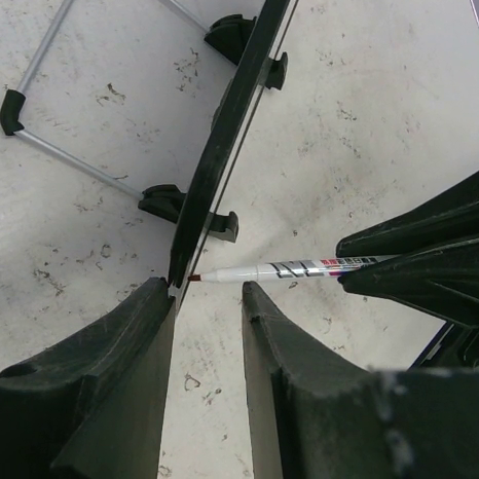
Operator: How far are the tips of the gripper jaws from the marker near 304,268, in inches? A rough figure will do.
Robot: Around 4 inches
